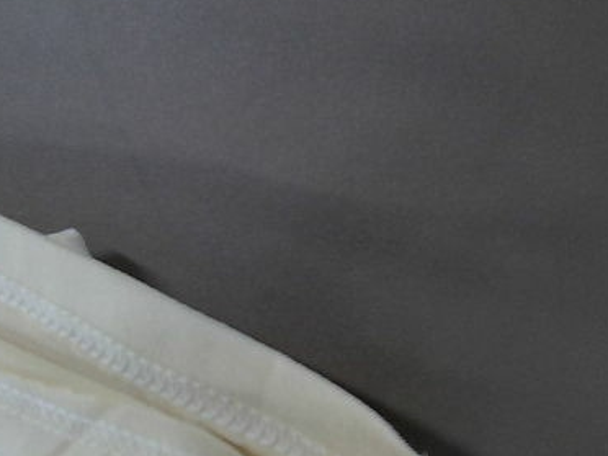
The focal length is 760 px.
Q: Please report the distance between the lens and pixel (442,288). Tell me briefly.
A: I'd say 0.180 metres.
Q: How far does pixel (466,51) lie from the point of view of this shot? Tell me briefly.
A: The camera is 0.180 metres from pixel (466,51).
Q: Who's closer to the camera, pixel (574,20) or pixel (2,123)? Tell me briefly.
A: Pixel (574,20) is nearer.
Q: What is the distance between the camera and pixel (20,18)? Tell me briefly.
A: 0.204 metres, roughly.
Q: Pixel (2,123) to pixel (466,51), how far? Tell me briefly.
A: 0.123 metres
